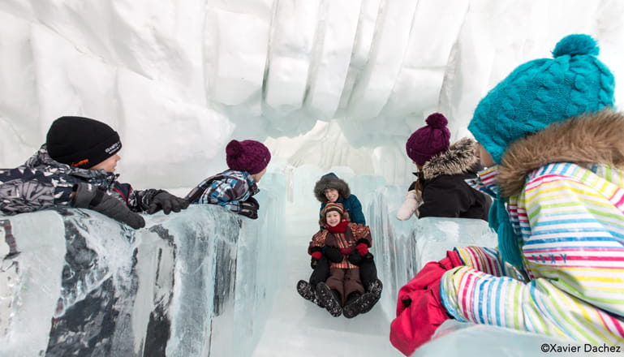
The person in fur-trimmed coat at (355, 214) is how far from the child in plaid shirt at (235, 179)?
1.03 m or so.
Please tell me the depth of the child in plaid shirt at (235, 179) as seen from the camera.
It's about 1.73 m away.
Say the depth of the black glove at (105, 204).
Close to 0.99 m.
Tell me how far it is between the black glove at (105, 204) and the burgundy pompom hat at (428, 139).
That's roughly 1.44 m.
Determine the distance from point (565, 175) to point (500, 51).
Just about 1.63 m.
